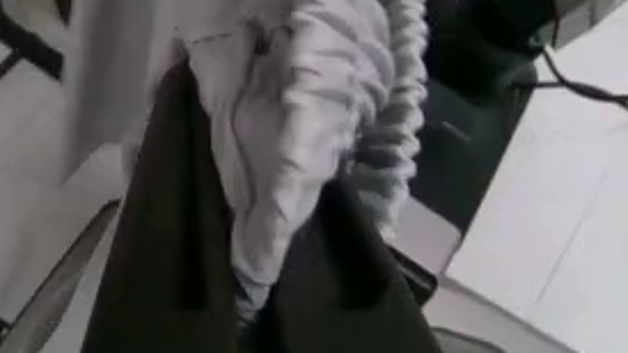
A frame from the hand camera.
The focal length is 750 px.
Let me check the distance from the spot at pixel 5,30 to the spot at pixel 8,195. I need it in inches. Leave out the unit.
11.6
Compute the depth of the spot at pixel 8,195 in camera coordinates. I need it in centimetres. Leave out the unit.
111.8
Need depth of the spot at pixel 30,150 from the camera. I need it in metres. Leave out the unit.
1.157
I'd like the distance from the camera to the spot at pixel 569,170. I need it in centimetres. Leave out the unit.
139.5
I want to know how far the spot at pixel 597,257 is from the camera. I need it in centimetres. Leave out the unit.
134.1
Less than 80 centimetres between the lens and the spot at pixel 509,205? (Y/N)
N
